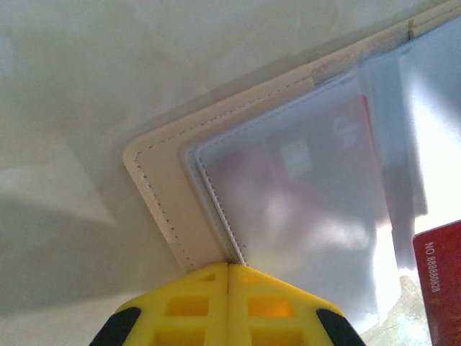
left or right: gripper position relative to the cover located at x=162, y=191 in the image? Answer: right
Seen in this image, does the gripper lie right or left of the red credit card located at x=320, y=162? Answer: left
